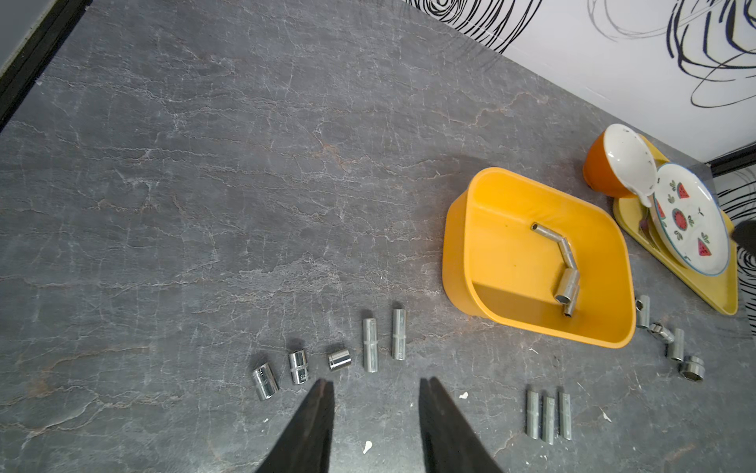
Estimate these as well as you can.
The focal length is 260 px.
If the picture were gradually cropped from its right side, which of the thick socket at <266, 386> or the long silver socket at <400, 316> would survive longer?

The thick socket.

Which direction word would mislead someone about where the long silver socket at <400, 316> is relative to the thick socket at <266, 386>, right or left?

Left.

